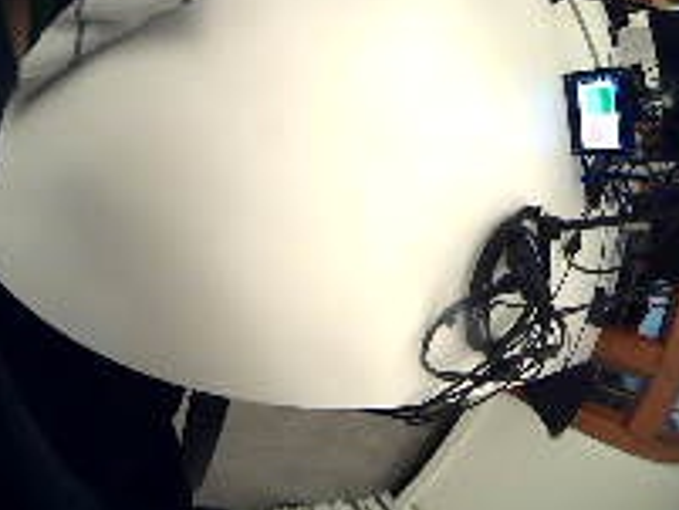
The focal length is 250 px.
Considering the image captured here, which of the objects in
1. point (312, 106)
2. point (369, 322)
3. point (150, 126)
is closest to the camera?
point (150, 126)

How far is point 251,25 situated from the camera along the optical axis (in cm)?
9.8

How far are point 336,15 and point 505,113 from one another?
0.191m

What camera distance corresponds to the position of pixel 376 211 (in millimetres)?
157

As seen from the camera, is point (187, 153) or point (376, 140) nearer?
point (187, 153)

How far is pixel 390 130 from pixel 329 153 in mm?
46

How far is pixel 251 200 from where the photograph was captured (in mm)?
125

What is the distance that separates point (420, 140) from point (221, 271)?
149 mm

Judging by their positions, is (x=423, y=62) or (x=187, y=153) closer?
(x=187, y=153)

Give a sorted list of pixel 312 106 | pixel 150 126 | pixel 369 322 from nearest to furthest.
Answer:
pixel 150 126
pixel 312 106
pixel 369 322

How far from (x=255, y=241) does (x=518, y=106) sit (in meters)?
0.291

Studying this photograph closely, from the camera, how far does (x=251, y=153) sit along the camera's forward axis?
0.394 feet

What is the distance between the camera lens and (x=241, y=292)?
0.133m

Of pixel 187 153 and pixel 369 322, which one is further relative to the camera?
pixel 369 322

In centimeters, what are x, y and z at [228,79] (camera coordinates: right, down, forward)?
(-5.8, -8.3, 10.2)

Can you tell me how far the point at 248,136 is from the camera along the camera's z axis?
0.383 ft

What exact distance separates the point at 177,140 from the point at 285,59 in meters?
0.071

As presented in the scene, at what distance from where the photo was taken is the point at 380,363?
19.0 centimetres

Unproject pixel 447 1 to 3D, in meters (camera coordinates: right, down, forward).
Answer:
(0.094, -0.228, 0.144)

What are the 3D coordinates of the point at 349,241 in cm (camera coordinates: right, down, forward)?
(0.6, -0.8, 15.4)

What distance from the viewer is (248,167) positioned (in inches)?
4.76

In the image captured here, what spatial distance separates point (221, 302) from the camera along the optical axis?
13.0 cm

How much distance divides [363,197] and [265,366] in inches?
4.62
